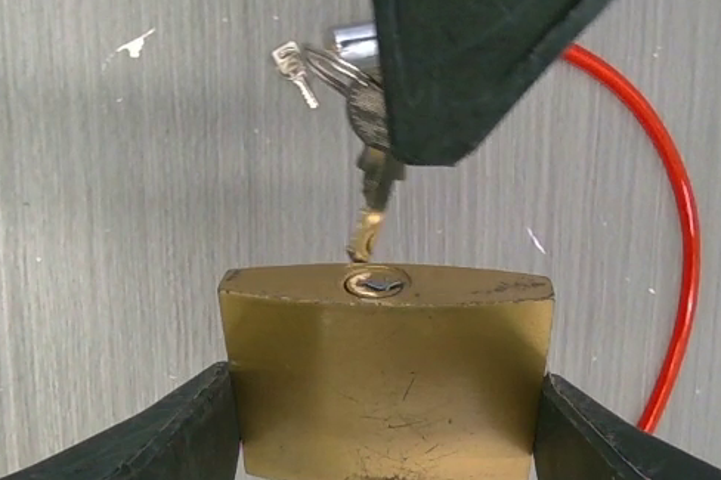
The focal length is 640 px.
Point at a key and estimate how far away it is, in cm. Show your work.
Location: (285, 55)
Endpoints: (282, 45), (314, 108)
Size in the image = sqrt((314 - 282)^2 + (108 - 45)^2) = 71 px
Actual size ≈ 4.1 cm
Distance = focal length * actual size / size in the image = 640 * 4.1 / 71 = 37.0 cm
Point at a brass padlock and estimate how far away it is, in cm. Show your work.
Location: (386, 355)
Endpoints: (232, 378), (542, 378)
Size in the image = 542 - 232 = 310 px
Actual size ≈ 6.5 cm
Distance = focal length * actual size / size in the image = 640 * 6.5 / 310 = 13.4 cm
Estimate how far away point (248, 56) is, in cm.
37.8
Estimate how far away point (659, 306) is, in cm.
53.4
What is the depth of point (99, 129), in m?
0.354
